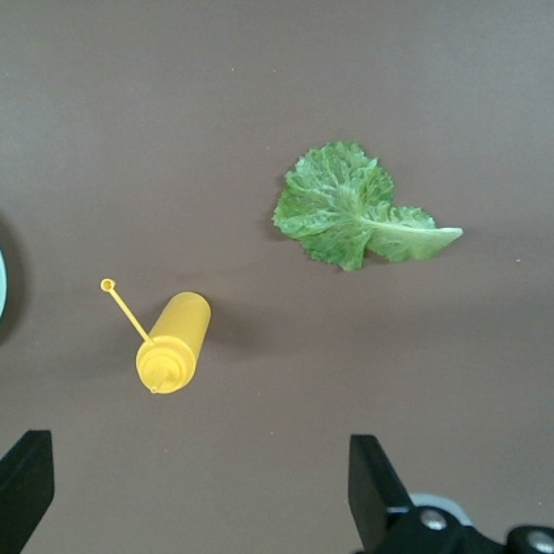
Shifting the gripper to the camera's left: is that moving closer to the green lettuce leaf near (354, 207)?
No
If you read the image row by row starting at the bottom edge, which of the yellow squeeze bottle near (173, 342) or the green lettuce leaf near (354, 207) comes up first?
The yellow squeeze bottle
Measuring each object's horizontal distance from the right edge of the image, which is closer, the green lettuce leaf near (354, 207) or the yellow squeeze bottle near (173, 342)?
The green lettuce leaf
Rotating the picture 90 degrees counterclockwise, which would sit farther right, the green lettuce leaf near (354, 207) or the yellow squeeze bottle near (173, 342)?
The yellow squeeze bottle
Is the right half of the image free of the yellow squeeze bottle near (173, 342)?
Yes
